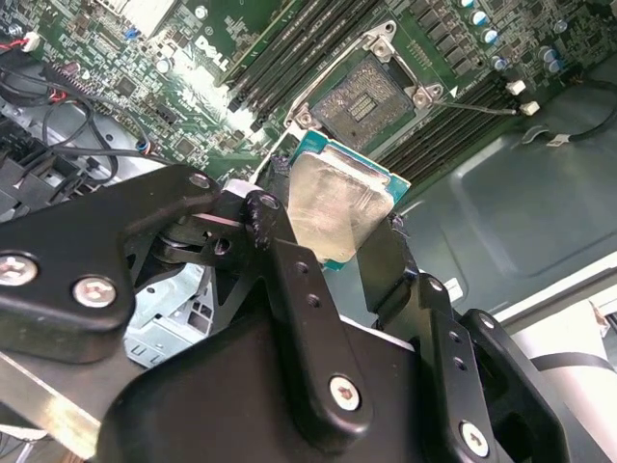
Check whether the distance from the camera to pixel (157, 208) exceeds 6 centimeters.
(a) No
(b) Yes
(b) Yes
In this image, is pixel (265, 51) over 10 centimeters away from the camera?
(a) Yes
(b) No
(a) Yes
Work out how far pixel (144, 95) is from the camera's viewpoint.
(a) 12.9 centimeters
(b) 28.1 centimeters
(b) 28.1 centimeters
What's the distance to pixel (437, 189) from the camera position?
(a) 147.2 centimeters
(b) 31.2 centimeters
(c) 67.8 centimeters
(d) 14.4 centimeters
(b) 31.2 centimeters
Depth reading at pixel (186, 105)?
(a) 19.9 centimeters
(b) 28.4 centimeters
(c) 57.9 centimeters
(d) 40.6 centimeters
(b) 28.4 centimeters
